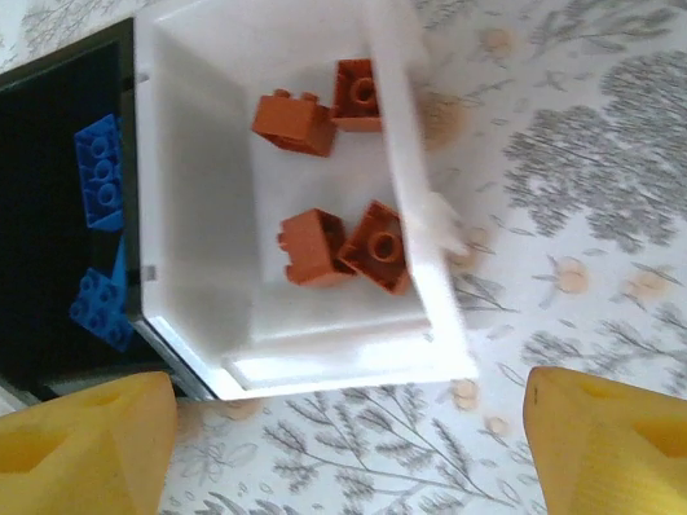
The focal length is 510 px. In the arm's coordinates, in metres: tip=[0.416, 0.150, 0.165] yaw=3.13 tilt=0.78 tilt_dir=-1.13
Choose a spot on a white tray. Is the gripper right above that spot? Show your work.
White tray: pixel (418, 166)
Going straight down, the gripper lands at: (463, 361)
Gap right in the image: about -0.002 m
Gap up in the image: about 0.065 m
Image right, in the arm's axes = (cos(yaw), sin(yaw)) = (cos(3.13), sin(3.13)) = (-1.000, 0.012)
Image up, in the arm's axes = (-sin(yaw), cos(yaw)) = (-0.012, -1.000)
Move = gap right * image right + gap up * image up = -0.002 * (-1.000, 0.012) + 0.065 * (-0.012, -1.000) = (0.001, -0.065) m
New position = tip + move = (0.416, 0.150) + (0.001, -0.065) = (0.417, 0.085) m
Length of the move = sqrt(0.001^2 + (-0.065)^2) = 0.065 m
Lined up (within 0.02 m)? 0.065 >= 0.02, so no
